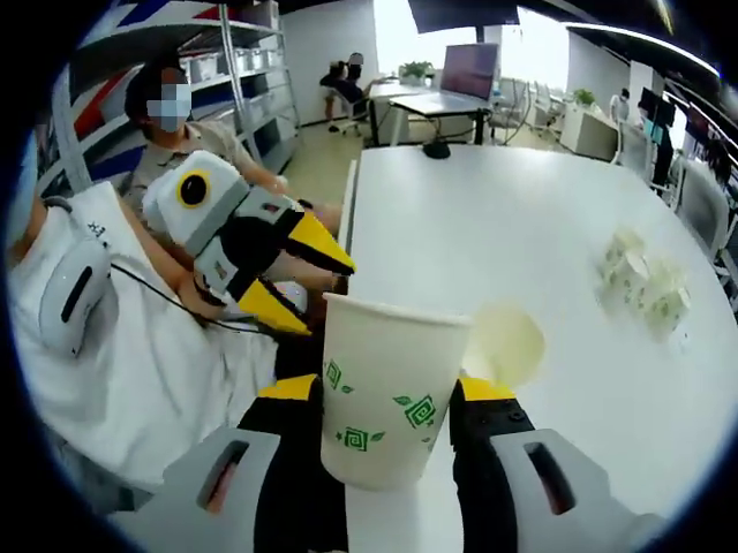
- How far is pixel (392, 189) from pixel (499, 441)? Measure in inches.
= 19.6
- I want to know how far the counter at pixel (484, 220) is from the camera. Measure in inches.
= 15.9
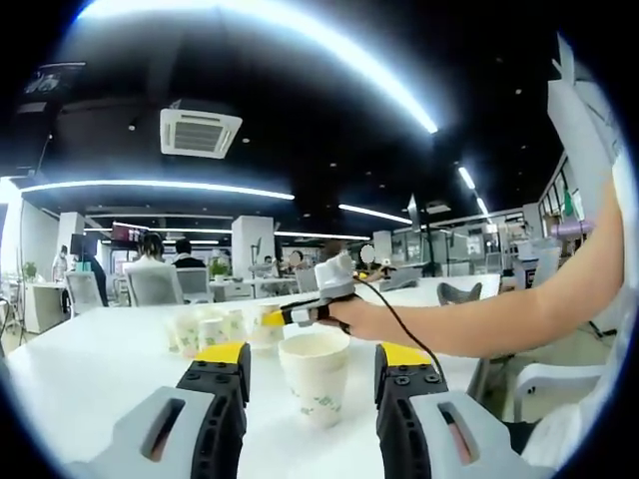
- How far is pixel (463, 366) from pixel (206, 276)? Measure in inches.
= 87.4
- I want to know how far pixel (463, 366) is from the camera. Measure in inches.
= 9.5
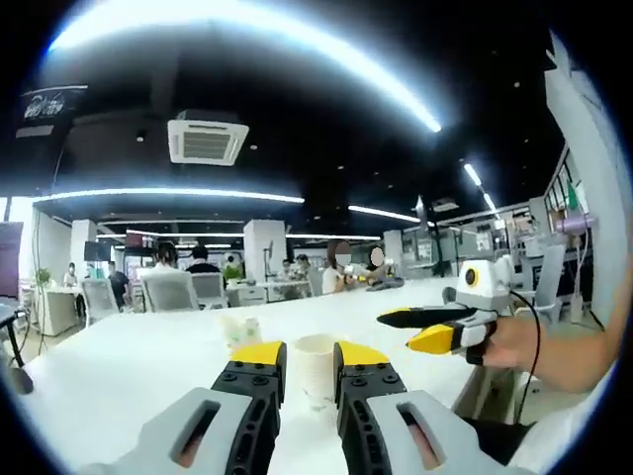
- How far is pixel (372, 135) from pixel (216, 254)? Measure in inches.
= 199.8
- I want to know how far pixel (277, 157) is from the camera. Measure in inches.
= 115.4
